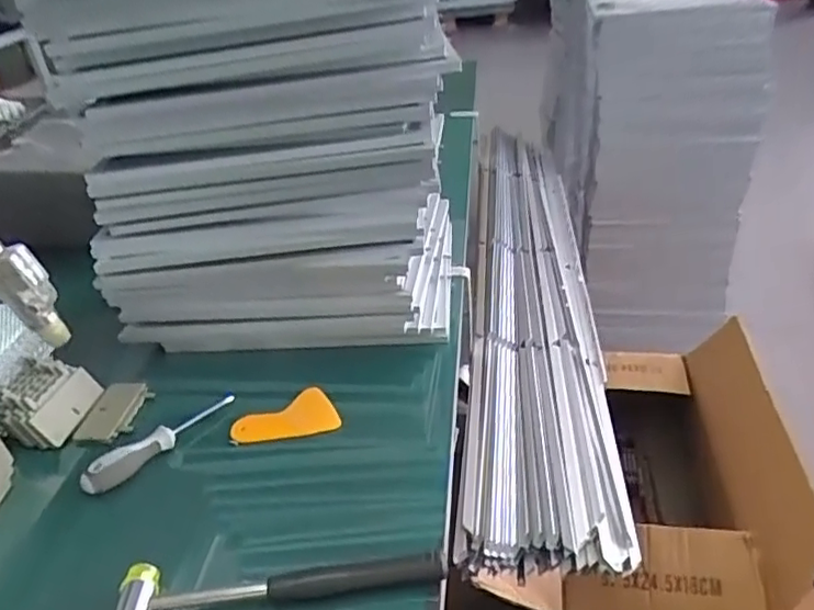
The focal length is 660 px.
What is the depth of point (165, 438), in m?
0.631
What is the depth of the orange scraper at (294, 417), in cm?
67.2
